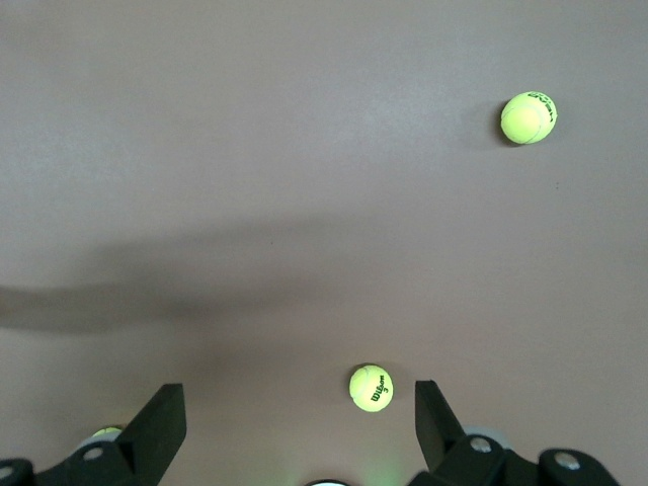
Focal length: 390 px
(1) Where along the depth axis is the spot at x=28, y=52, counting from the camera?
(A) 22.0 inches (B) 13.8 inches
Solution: A
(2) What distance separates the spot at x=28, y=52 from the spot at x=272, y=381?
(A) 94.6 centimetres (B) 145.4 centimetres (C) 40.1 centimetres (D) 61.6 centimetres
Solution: D
